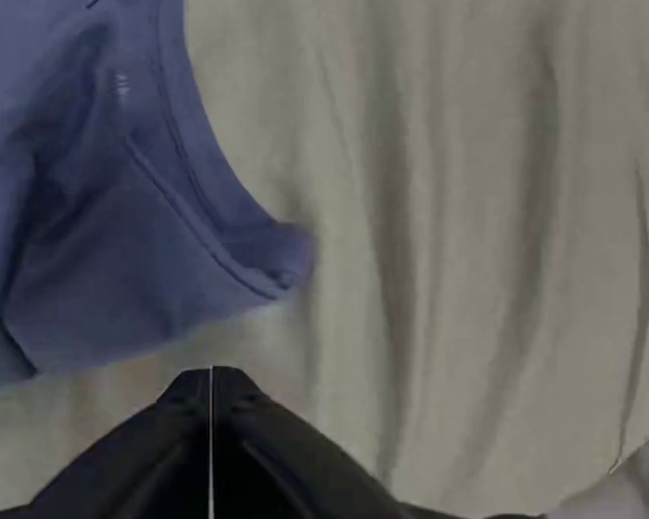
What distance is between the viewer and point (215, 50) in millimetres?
175

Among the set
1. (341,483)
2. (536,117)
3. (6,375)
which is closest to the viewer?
(341,483)

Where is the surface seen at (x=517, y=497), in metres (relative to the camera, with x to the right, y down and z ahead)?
(0.073, 0.085, 0.136)

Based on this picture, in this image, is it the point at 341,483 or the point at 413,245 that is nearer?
the point at 341,483

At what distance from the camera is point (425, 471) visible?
0.444ft

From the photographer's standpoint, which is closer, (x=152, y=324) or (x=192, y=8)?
(x=152, y=324)

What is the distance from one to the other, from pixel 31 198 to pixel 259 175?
97mm

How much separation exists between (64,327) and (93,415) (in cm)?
3.4

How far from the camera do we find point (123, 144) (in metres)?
0.158

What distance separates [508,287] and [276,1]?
164 millimetres

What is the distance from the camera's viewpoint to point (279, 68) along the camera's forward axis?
0.568ft

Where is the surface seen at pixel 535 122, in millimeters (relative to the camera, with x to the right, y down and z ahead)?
(94, -54, 171)

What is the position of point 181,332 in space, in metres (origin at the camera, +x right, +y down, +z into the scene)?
(-0.047, 0.026, 0.142)

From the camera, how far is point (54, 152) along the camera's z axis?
0.511 feet

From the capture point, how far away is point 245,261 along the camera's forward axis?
149 millimetres

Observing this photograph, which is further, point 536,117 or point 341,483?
point 536,117

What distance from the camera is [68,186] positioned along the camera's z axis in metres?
0.153

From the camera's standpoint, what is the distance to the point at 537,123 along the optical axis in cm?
17.1

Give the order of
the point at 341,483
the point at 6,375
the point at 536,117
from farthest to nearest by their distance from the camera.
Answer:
the point at 536,117
the point at 6,375
the point at 341,483

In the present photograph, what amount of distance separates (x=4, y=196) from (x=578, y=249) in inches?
9.20

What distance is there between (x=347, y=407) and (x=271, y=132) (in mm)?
105

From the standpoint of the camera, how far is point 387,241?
153 mm

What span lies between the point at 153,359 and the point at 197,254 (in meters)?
0.040
